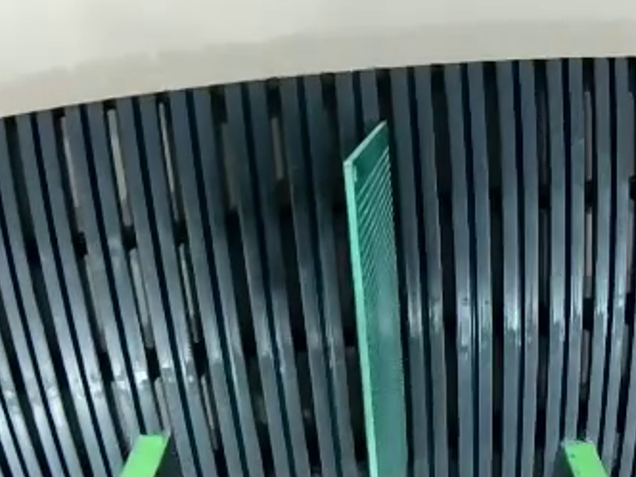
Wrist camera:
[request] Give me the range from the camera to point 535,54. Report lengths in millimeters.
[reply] 212 millimeters.
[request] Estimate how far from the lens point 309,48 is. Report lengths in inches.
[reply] 8.2 inches.
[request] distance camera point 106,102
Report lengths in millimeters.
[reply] 192 millimeters.
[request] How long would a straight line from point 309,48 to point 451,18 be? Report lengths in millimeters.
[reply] 46 millimeters.
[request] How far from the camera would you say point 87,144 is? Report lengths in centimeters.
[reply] 19.4 centimeters.
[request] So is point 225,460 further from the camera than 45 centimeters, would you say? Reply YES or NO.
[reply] NO.
